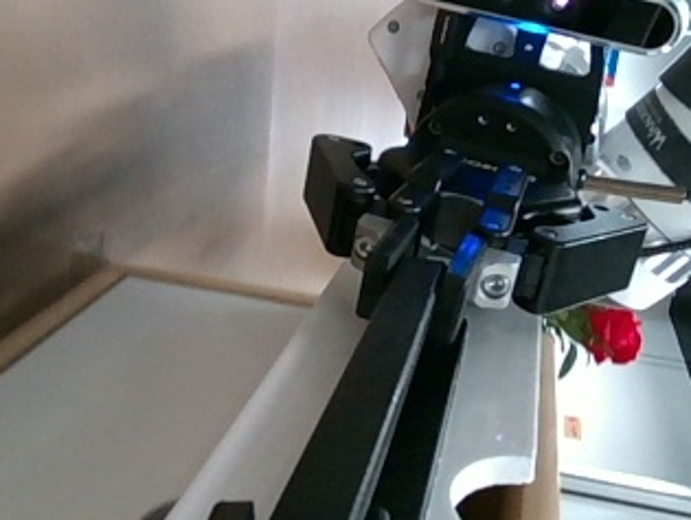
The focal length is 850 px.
pixel [3, 303] distance from viewpoint (cm): 32.1
estimated depth of pixel [277, 104] (cm): 64.3
camera-to-pixel [306, 464] distance (cm): 15.9
pixel [248, 7] vs pixel [284, 150] nearer camera: pixel [248, 7]
